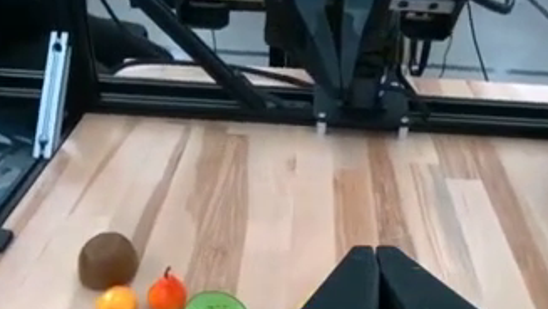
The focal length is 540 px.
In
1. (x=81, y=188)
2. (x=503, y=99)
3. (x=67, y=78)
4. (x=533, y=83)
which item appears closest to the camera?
(x=81, y=188)

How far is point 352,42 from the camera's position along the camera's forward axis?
0.304 metres

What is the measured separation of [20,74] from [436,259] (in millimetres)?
593

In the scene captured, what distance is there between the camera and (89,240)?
478 mm

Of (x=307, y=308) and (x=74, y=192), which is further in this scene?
(x=74, y=192)

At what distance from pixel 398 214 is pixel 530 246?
13.7cm

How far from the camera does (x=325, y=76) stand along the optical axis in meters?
0.294

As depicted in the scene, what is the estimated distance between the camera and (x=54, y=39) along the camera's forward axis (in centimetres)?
67.1

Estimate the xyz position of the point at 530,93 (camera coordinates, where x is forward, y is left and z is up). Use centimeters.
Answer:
(81.5, -40.0, 9.5)

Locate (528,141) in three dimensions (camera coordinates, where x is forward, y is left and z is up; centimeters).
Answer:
(70.2, -34.3, 1.7)

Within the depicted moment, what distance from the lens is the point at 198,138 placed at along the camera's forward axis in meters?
0.690

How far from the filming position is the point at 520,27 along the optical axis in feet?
12.561

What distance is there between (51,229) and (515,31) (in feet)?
12.698

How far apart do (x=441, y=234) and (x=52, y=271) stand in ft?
1.203

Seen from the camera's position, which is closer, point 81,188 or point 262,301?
point 262,301

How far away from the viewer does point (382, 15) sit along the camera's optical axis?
325 mm

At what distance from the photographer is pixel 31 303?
0.456m

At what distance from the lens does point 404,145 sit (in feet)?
2.248

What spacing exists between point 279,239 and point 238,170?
126mm

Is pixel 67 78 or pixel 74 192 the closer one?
pixel 74 192

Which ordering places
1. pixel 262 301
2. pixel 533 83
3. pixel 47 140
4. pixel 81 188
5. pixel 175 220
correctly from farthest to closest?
pixel 533 83 → pixel 47 140 → pixel 81 188 → pixel 175 220 → pixel 262 301

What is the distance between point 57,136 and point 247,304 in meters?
0.338

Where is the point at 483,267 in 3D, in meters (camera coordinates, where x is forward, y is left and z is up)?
(0.498, -0.200, -0.108)
